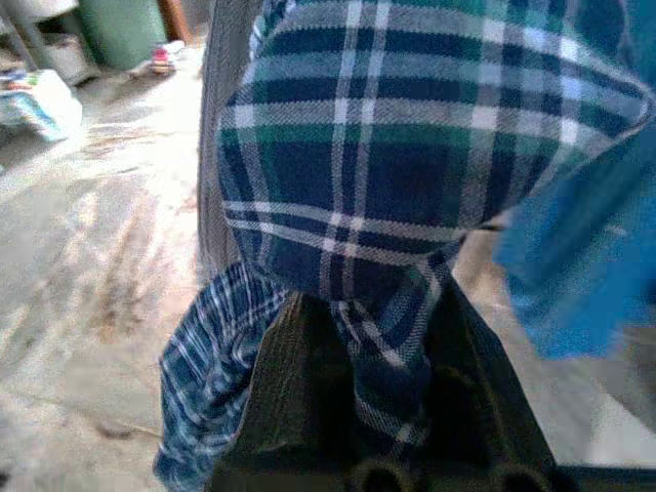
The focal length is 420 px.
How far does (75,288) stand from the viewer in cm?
110.0

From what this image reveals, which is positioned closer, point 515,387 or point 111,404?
point 515,387

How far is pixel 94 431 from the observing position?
83.1 centimetres

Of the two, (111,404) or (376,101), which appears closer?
(376,101)

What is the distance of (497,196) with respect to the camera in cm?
6.0

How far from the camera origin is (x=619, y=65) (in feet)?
0.196

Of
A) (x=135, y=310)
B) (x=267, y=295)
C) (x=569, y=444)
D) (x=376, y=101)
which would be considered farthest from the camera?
(x=135, y=310)

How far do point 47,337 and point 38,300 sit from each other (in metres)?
0.141

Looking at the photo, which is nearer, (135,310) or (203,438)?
(203,438)

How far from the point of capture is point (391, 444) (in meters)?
0.061

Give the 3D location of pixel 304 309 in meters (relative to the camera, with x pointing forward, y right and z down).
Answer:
(0.069, -0.004, 0.011)

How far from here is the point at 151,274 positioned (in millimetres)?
1121

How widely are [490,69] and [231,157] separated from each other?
0.129 feet

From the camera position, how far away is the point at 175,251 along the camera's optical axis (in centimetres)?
118.3

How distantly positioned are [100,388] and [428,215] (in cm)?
102.7

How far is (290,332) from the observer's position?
0.066 metres

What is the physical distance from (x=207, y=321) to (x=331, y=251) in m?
0.074

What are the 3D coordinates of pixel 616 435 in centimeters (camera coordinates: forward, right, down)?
(78.3, 53.1, 36.5)

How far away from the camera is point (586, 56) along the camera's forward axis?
0.193 ft

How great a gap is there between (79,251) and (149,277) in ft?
0.867

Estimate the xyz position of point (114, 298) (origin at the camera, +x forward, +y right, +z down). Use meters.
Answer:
(1.066, -0.557, 0.151)

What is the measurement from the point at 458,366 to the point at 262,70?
2.04 inches

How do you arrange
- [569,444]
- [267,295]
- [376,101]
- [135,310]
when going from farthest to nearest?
[135,310]
[569,444]
[267,295]
[376,101]
